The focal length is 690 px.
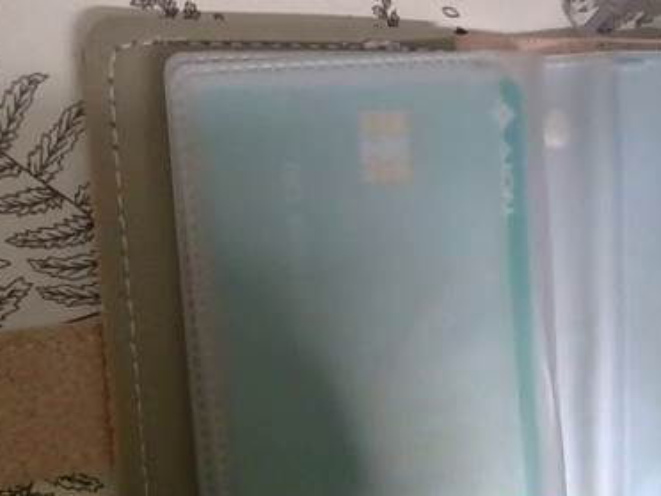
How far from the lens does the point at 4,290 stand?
9.2 centimetres

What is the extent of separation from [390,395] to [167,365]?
1.35 inches

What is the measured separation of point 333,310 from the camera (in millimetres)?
102

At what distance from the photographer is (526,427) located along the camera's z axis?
0.118 m

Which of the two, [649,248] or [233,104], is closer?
[233,104]

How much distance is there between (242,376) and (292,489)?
0.064ft

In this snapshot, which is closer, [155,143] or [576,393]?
[155,143]

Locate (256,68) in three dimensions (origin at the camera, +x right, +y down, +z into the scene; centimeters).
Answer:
(-1.0, -2.5, 9.8)

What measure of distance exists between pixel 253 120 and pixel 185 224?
0.017 meters

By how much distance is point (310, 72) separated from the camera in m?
0.101

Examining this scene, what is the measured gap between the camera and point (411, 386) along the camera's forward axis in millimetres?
108

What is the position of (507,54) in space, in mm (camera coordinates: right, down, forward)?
(29, -32, 117)

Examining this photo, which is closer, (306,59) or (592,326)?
(306,59)

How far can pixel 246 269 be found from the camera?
9.7cm

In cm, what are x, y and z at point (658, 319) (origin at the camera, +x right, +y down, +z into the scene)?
(6.1, 1.3, 12.9)

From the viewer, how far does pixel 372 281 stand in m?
0.104

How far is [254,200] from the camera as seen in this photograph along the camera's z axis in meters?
0.098

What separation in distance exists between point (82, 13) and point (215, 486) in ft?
0.227

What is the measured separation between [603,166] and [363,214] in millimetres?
47

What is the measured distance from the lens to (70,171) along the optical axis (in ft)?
0.312
